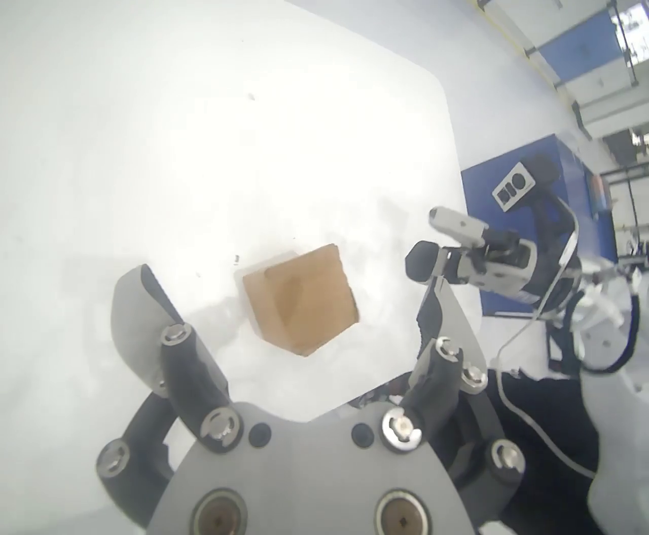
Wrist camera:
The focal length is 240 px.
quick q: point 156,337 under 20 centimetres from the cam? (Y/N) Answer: Y
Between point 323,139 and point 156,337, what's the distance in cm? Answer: 35.4
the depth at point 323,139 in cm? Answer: 35.2
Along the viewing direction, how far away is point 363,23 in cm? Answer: 152.8
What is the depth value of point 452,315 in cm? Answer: 9.7
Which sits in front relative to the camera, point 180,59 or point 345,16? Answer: point 180,59
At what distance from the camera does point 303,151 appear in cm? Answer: 33.2
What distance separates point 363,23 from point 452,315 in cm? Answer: 221.2
